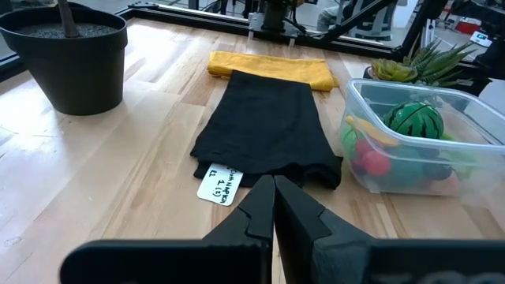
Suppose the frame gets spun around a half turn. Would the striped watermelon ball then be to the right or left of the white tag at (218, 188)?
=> left
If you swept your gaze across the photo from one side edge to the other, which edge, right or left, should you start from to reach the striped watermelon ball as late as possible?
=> left
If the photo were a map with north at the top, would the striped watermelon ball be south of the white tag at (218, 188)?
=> no
